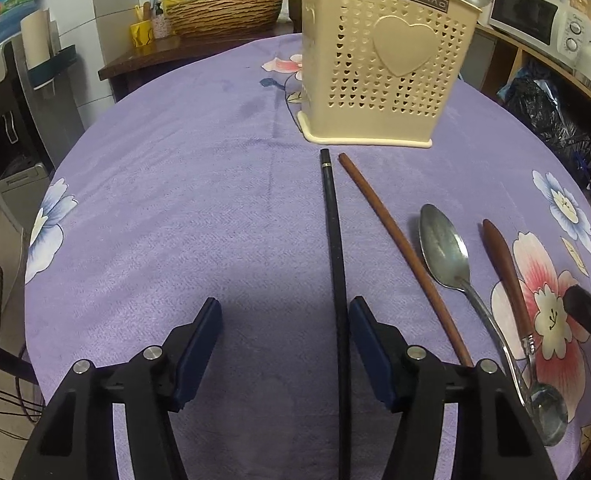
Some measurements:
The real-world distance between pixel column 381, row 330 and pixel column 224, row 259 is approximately 9 centimetres.
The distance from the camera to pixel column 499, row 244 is 15 centimetres.
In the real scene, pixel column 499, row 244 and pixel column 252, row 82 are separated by 32 centimetres, point to point.
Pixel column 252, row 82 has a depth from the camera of 29 centimetres.
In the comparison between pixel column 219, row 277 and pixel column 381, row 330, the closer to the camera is pixel column 381, row 330.
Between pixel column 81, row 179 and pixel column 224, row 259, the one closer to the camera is pixel column 224, row 259.
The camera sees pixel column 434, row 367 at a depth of 6 centimetres.
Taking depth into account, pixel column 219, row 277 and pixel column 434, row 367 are 11 centimetres apart.
